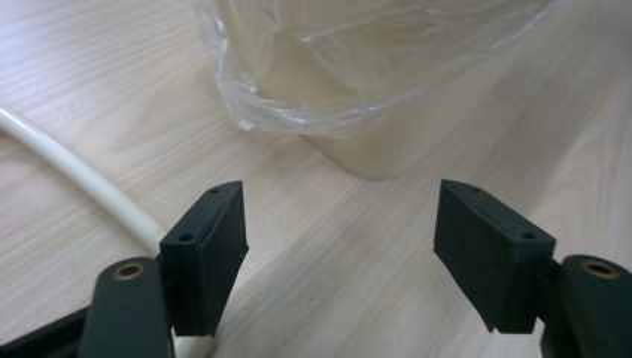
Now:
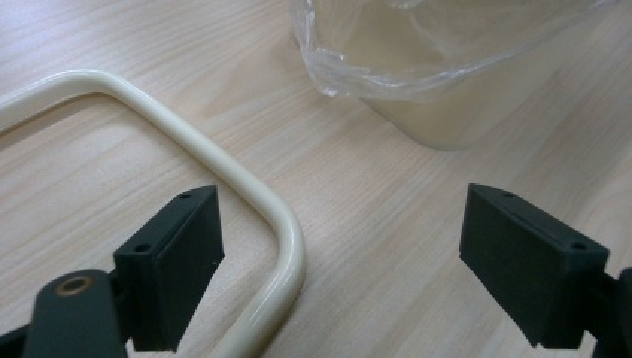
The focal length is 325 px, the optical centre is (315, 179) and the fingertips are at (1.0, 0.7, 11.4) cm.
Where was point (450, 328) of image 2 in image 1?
out of view
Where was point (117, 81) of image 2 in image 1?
[5, 114]
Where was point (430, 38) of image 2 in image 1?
[337, 73]
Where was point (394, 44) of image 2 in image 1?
[305, 77]
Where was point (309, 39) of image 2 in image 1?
[222, 68]
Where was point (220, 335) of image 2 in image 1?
out of view
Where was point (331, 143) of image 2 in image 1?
[255, 178]
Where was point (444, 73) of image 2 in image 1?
[355, 111]
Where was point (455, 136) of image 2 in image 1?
[385, 166]
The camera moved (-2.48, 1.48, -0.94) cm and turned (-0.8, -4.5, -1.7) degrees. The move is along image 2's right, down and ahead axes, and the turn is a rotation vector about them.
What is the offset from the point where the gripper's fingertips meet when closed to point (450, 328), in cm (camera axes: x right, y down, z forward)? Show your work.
In image 1: out of view, so can't triangulate
Depth by eye ≈ 12.4 cm
Right of the camera = (x − centre x) × depth ÷ focal length = (450 − 315) × 12.4 ÷ 325 = 5.2 cm
Down from the camera = (y − centre y) × depth ÷ focal length = (328 − 179) × 12.4 ÷ 325 = 5.7 cm
From the fingertips = (right, down, depth) − fingertips = (5.2, 5.7, 12.4) − (1.0, 0.7, 11.4) = (4.2, 5.0, 1.0) cm
Is that point where the fingertips would close? no
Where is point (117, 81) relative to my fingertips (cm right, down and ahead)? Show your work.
In image 1: (5, 114)
Lens distortion: small
With the camera's turn undone = (5, 114) rotated by (0.8, 4.5, 1.7) degrees = (52, 106)
Parallax in x = 52 − 117 = -65 px
Pixels from centre = 52 − 315 = -263 px
Depth = (focal length × move right − pixels from centre × move ahead) ÷ parallax = (325 × (-2.48) − (-263) × (-0.94)) ÷ (-65) = (-806 − 247.22) ÷ (-65) = -1053.22 ÷ (-65) = 16.2 cm
Right of the camera = (x − centre x) × depth ÷ focal length = (117 − 315) × 16.2 ÷ 325 = -9.9 cm
Down from the camera = (y − centre y) × depth ÷ focal length = (81 − 179) × 16.2 ÷ 325 = -4.9 cm
From the fingertips = (right, down, depth) − fingertips = (-9.9, -4.9, 16.2) − (1.0, 0.7, 11.4) = (-10.9, -5.6, 4.8) cm
Is that point where the fingertips would close? no
